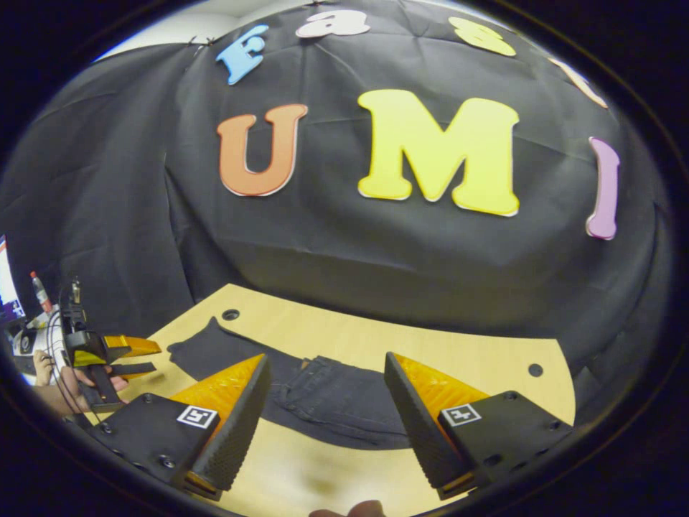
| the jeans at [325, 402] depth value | 321 mm |
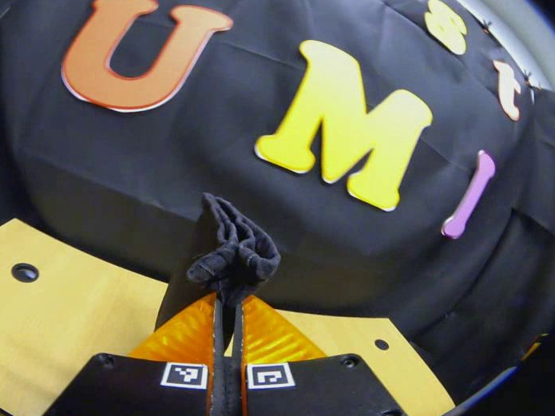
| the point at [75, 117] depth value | 313 mm |
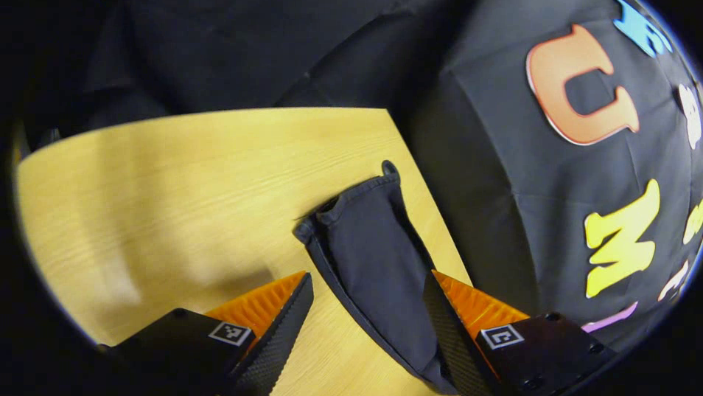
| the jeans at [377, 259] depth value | 257 mm |
